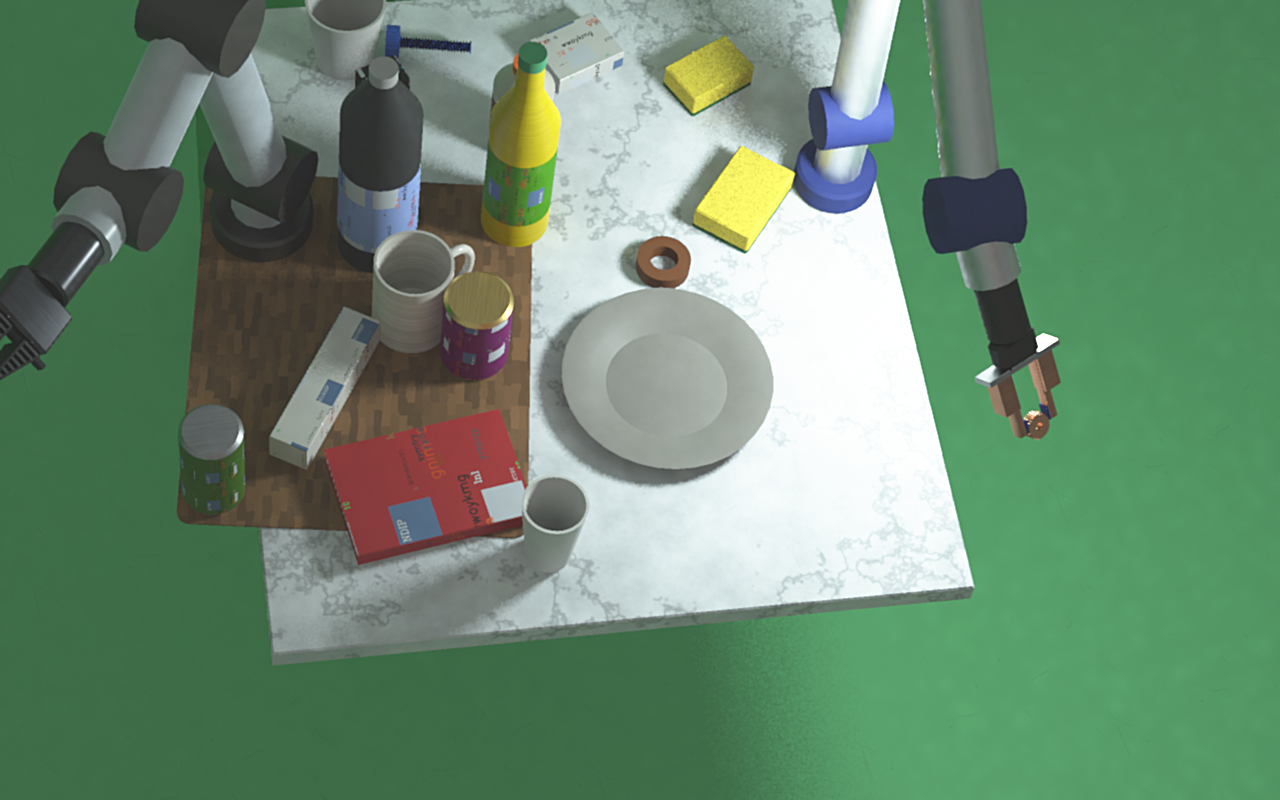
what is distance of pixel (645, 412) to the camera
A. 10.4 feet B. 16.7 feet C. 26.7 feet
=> A. 10.4 feet
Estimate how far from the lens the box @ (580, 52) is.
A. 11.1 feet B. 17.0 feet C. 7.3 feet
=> A. 11.1 feet
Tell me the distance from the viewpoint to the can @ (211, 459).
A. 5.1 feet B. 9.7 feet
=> B. 9.7 feet
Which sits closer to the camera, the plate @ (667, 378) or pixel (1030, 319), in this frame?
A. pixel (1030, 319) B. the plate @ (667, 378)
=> B. the plate @ (667, 378)
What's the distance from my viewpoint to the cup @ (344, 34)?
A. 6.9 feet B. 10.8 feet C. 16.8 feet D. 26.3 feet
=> B. 10.8 feet
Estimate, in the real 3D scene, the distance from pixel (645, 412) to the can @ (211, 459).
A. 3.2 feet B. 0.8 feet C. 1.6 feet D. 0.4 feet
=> C. 1.6 feet
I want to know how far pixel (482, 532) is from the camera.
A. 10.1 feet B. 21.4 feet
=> A. 10.1 feet
